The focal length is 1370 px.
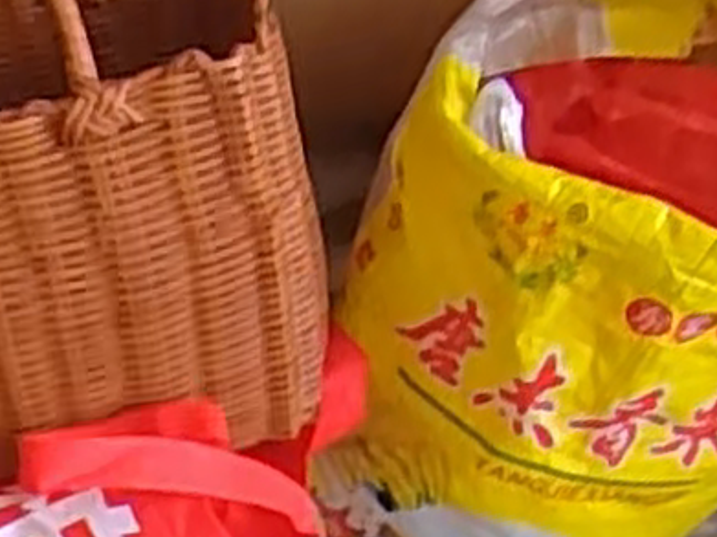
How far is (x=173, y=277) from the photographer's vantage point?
0.593m

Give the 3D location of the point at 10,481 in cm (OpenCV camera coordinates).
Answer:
(-16.6, 10.2, 63.8)

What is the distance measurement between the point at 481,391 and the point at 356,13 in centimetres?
20.7

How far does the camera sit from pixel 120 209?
571mm

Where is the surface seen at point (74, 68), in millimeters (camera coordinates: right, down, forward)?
(-116, -82, 549)

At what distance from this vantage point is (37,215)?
1.856 feet

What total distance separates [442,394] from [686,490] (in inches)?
5.29

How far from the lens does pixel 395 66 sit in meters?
0.741

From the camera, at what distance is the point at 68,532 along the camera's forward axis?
2.000ft

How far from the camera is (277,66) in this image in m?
0.567

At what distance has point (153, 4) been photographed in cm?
65.6

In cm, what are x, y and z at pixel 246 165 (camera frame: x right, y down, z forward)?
(-4.7, -4.3, 56.9)

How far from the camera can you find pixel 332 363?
699 millimetres

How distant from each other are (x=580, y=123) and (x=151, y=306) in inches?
8.71

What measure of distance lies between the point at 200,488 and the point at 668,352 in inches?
8.53

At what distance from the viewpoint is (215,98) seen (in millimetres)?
549
